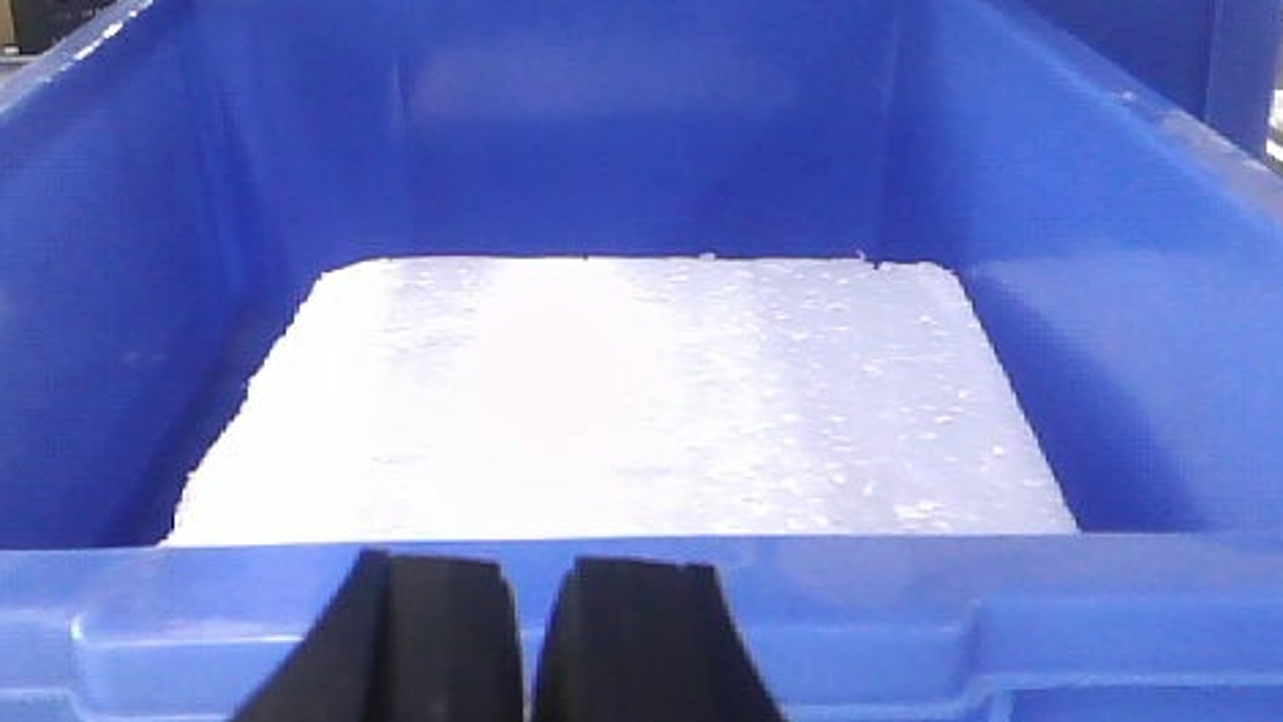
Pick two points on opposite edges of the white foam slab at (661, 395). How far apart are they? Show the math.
Actual size ≈ 23.8 cm
Edge pixels: (244, 401), (1012, 391)
Apparent size = √((1012 − 244)² + (401 − 391)²) = 768 px
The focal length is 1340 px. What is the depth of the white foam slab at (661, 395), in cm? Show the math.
Distance = focal length × actual size ÷ apparent size = 1340 × 23.8 ÷ 768 = 41.5 cm
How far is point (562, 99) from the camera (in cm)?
61.4
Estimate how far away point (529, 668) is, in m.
0.18
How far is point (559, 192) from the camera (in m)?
0.63
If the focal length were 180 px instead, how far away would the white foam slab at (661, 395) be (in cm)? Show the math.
Distance = focal length × actual size ÷ apparent size = 180 × 23.8 ÷ 768 = 5.6 cm
